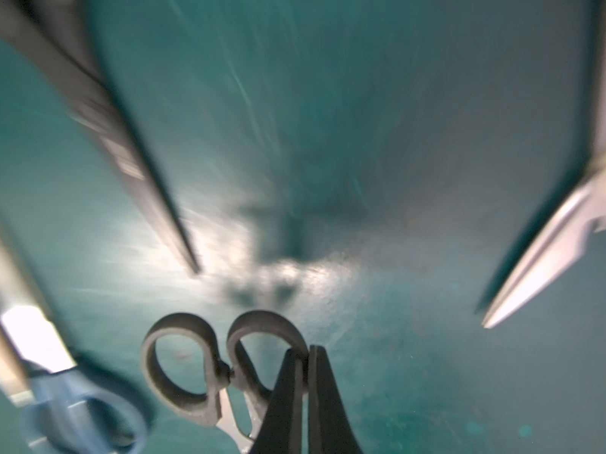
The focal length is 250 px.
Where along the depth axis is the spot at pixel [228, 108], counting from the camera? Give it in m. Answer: Approximately 0.105 metres
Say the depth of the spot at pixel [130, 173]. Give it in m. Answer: Approximately 0.108 metres
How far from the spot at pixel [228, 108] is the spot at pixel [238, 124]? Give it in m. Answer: Approximately 0.007 metres
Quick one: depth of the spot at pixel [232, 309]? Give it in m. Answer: Approximately 0.135 metres
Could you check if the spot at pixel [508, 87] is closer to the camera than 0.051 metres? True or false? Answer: False
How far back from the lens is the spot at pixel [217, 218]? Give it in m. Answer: Approximately 0.119 metres
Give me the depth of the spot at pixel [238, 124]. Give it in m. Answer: Approximately 0.107 metres
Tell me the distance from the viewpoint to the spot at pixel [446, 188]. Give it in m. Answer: Approximately 0.121 metres
